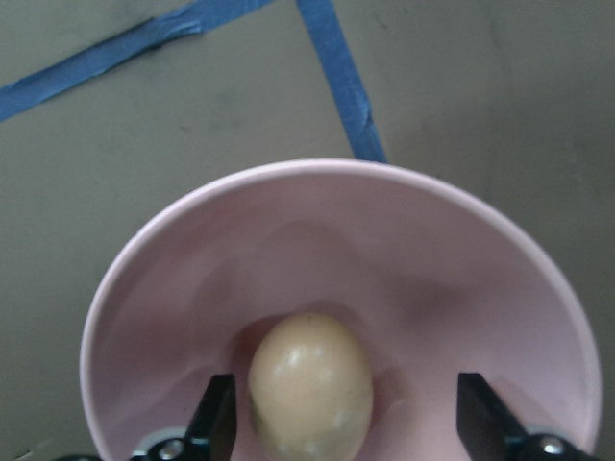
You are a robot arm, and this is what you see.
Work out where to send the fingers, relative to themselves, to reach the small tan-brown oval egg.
1.2 cm left, 1.3 cm up, 2.6 cm back
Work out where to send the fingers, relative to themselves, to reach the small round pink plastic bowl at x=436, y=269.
2.8 cm right, 4.7 cm up, 1.2 cm back
